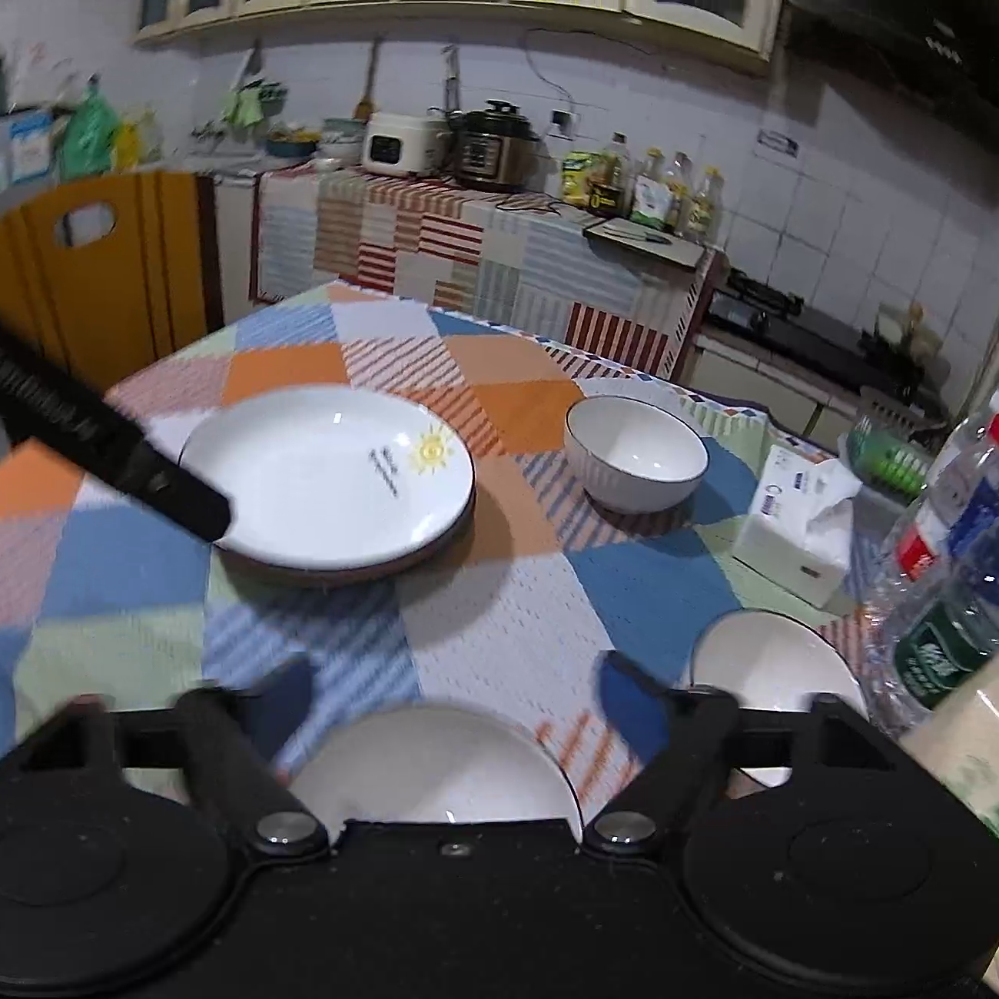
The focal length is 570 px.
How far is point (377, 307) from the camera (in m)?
0.711
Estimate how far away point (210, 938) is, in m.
0.039
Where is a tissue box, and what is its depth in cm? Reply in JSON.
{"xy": [795, 536], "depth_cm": 38.2}
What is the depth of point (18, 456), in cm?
42.0
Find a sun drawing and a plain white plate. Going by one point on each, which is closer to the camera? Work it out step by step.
Sun drawing: at (432, 453), depth ≈ 42.2 cm
Plain white plate: at (415, 761), depth ≈ 24.9 cm
Compare the depths: 24.9 < 42.2
Answer: plain white plate
